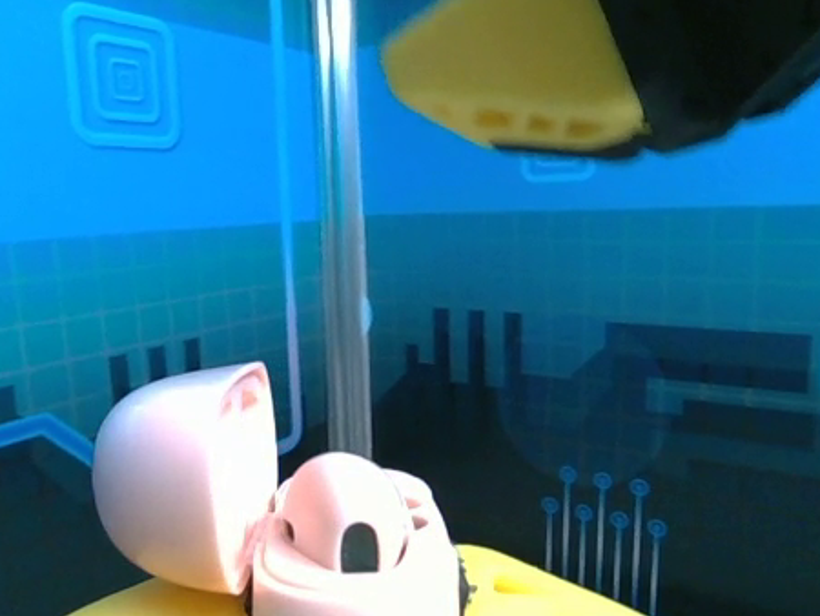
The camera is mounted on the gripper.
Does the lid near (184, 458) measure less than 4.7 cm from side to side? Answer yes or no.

yes

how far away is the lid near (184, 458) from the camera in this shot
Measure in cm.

7.0

